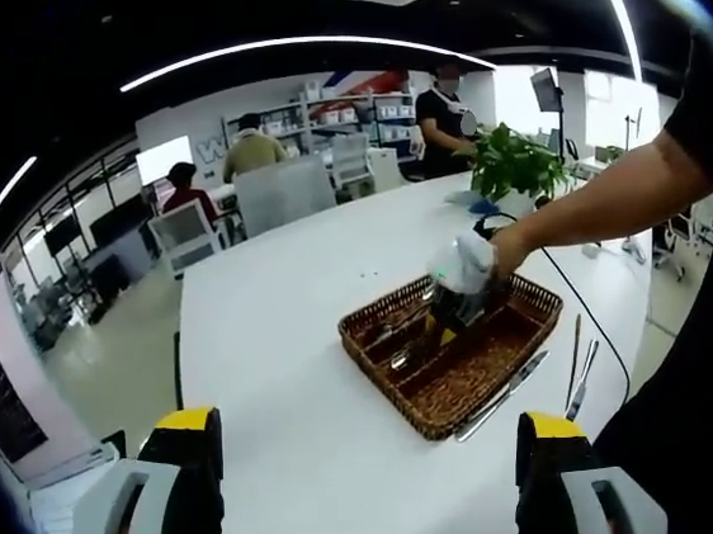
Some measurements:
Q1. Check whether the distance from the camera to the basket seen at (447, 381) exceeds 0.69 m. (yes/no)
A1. No.

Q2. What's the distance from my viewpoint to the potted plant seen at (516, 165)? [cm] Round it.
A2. 66 cm.

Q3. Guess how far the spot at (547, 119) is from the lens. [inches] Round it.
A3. 141 in.

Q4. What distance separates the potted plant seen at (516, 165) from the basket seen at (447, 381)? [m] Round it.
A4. 0.67 m.

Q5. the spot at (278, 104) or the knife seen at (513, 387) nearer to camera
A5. The knife seen at (513, 387).

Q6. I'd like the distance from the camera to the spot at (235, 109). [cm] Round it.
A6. 420 cm.

